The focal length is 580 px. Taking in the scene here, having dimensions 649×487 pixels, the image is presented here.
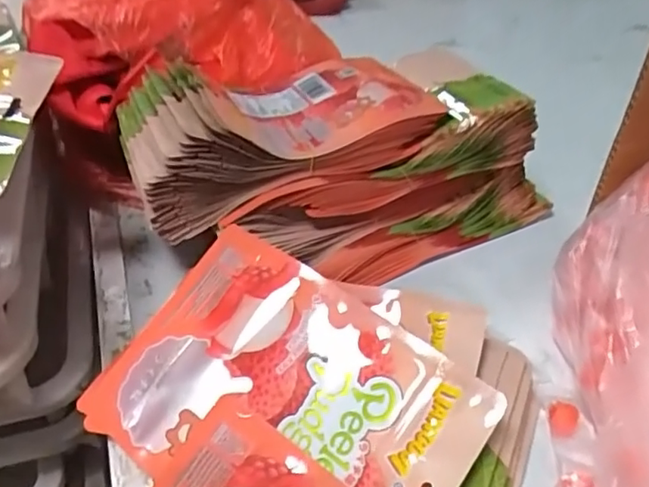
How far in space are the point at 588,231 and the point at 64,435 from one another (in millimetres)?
461

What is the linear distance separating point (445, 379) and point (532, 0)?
0.813 meters

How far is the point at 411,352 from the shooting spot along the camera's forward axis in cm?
35.1

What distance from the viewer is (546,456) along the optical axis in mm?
392

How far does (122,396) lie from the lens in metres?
0.374

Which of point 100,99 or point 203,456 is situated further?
point 100,99

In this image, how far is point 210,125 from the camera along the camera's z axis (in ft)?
1.403

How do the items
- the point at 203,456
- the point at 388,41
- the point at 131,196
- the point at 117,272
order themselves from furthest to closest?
the point at 388,41 > the point at 131,196 > the point at 117,272 > the point at 203,456

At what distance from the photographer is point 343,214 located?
1.604 feet

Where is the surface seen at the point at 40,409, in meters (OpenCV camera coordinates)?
(-0.218, 0.127, 0.449)

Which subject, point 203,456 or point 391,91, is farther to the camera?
point 391,91

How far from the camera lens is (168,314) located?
15.80 inches

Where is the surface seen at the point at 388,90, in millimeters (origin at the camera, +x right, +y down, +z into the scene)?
(57, -137, 524)

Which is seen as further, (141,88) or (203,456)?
(141,88)

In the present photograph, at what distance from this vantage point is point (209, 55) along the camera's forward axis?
57.8 cm

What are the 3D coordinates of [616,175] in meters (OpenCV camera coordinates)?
(0.232, -0.054, 0.463)

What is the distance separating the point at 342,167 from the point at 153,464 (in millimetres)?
263

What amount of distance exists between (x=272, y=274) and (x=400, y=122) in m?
0.180

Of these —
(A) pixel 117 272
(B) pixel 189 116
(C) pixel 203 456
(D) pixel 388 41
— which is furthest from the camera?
(D) pixel 388 41

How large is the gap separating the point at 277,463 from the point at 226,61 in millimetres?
386

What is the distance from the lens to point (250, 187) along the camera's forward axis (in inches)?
18.12

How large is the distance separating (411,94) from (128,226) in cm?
29.2

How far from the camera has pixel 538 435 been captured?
40.1 centimetres
